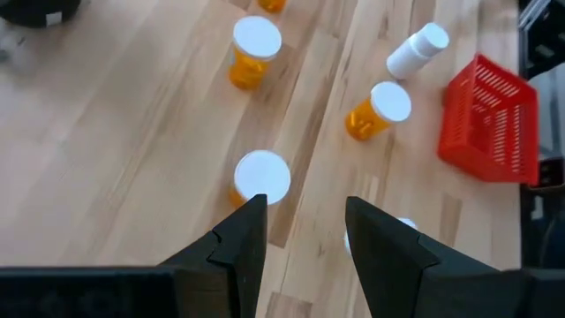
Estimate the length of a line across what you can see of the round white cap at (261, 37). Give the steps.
Real size ≈ 4.5 cm
Edge pixels: (233, 37), (281, 37)
Size in pixels = 281 - 233 = 48 px
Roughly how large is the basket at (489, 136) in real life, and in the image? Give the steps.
Real size ≈ 16.0 cm
Edge pixels: (486, 180), (494, 64)
Size in pixels = sqrt((494 - 486)^2 + (180 - 64)^2) = 116 px
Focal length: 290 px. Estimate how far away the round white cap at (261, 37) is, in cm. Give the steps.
Depth = focal length * real size / size in pixels = 290 * 4.5 / 48 = 27.2 cm
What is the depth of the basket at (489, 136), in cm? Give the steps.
Depth = focal length * real size / size in pixels = 290 * 16.0 / 116 = 40.0 cm
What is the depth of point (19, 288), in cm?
3.5
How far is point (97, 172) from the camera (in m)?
0.251
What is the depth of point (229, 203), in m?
0.279
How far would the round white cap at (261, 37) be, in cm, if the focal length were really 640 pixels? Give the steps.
Depth = focal length * real size / size in pixels = 640 * 4.5 / 48 = 60.0 cm
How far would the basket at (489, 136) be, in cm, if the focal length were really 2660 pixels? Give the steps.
Depth = focal length * real size / size in pixels = 2660 * 16.0 / 116 = 366.9 cm
